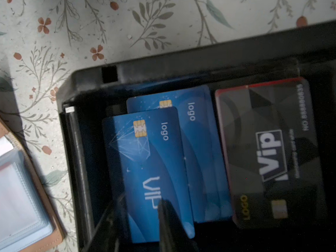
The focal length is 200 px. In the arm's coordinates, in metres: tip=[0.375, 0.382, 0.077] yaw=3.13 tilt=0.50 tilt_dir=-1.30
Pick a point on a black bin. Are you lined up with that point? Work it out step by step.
Black bin: at (174, 62)
Spot straight below the gripper: (148, 177)
Gap right in the image ≈ 0.017 m
Gap up in the image ≈ 0.064 m
Image right, in the arm's axes = (cos(yaw), sin(yaw)) = (cos(3.13), sin(3.13)) = (-1.000, 0.012)
Image up, in the arm's axes = (-sin(yaw), cos(yaw)) = (-0.012, -1.000)
Move = gap right × image right + gap up × image up = 0.017 × (-1.000, 0.012) + 0.064 × (-0.012, -1.000) = (-0.018, -0.064) m
New position = tip + move = (0.375, 0.382) + (-0.018, -0.064) = (0.357, 0.318) m
Length of the move = √((-0.018)² + (-0.064)²) = 0.066 m
Lined up (within 0.02 m)? 0.066 ≥ 0.02, so no
